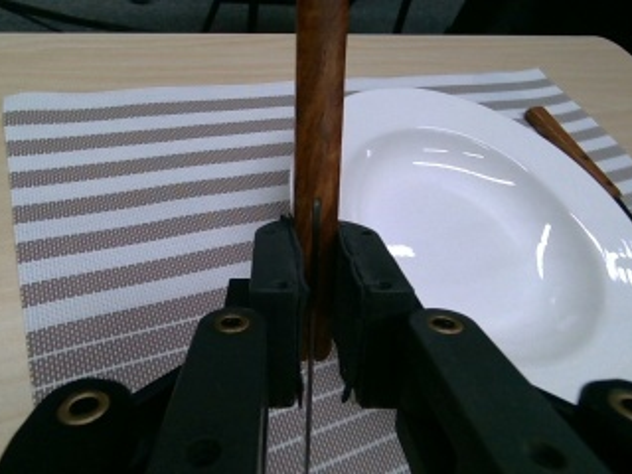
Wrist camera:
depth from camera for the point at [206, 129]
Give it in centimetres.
26.4 cm.
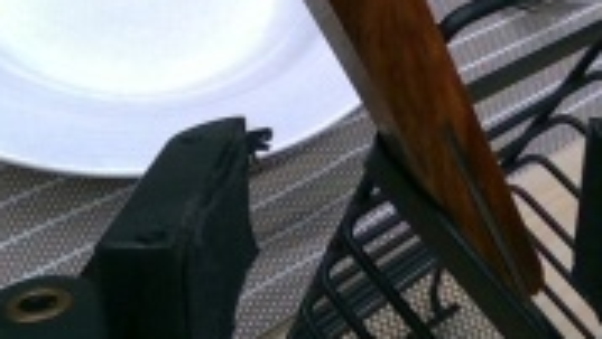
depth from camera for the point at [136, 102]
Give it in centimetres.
24.1 cm.
